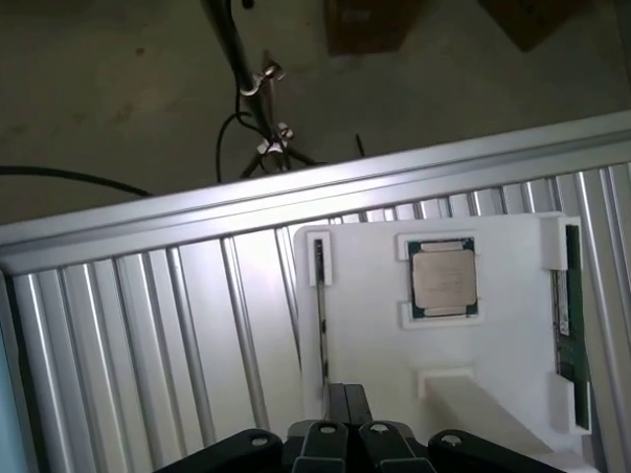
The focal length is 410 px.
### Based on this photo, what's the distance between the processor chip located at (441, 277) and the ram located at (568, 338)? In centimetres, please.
9.6 cm

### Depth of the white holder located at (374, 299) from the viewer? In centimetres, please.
28.8 cm

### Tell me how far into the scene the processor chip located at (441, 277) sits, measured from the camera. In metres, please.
0.276 m

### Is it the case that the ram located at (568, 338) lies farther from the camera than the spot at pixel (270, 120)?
nope

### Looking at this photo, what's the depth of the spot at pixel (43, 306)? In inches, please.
11.4 in

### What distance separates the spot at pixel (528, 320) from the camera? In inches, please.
11.4 in

